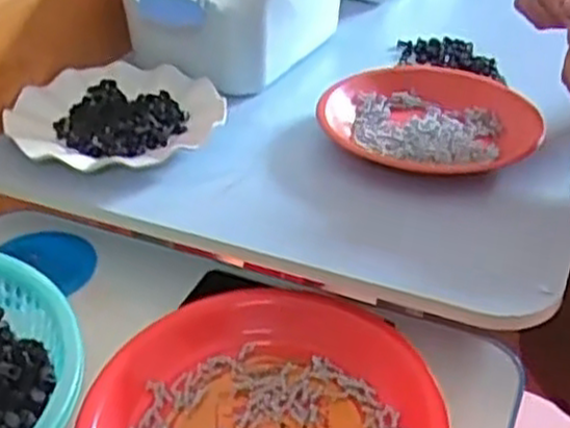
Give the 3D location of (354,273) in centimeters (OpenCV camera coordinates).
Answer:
(4.8, 4.1, 55.9)

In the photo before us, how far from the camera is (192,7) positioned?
0.777 metres

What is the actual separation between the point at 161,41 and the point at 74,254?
253mm

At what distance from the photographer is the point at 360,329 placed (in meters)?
0.574

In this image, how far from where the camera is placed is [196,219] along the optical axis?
0.613 meters

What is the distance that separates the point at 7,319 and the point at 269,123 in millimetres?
313

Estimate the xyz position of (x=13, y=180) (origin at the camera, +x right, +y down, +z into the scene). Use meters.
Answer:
(-0.222, -0.027, 0.670)

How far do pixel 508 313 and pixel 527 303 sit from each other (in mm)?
20

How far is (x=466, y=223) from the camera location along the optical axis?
0.612 metres

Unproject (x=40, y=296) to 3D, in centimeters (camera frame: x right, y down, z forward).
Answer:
(-16.1, 5.4, 53.7)

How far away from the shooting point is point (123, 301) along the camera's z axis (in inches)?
27.16

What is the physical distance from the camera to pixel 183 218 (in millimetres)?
615

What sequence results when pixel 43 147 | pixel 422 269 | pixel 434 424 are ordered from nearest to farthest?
pixel 434 424, pixel 422 269, pixel 43 147

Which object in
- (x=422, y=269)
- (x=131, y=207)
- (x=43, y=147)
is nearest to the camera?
(x=422, y=269)

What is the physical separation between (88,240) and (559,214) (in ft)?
1.318

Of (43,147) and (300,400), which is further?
(43,147)

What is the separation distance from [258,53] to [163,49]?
0.377 ft

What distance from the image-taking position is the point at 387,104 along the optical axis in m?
0.786

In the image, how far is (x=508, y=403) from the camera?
0.534 meters

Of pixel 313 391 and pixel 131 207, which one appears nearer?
pixel 313 391

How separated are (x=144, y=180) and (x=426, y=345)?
0.844 ft

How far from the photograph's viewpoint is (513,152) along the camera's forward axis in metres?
0.718

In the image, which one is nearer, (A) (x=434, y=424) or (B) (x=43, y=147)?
(A) (x=434, y=424)
